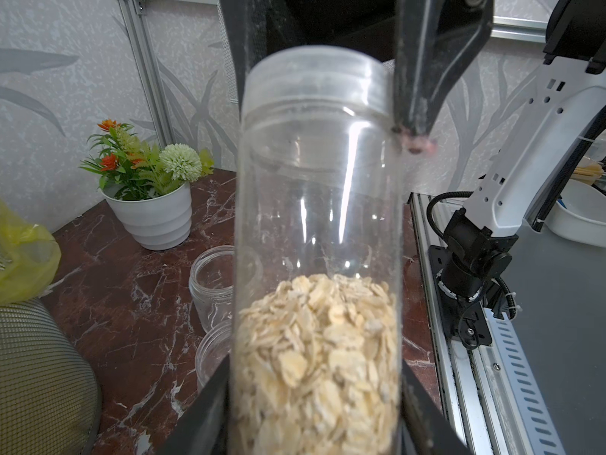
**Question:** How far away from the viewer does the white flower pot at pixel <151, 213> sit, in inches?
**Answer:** 17.0 in.

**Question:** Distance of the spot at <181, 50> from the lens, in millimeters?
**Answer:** 647 mm.

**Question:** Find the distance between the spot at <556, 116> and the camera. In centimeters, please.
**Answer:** 25.0 cm.

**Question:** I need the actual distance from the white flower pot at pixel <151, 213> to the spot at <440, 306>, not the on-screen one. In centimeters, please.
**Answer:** 50.2 cm.

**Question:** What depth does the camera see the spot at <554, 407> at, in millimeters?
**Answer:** 317 mm.

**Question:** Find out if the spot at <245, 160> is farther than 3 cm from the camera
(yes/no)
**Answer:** Yes.

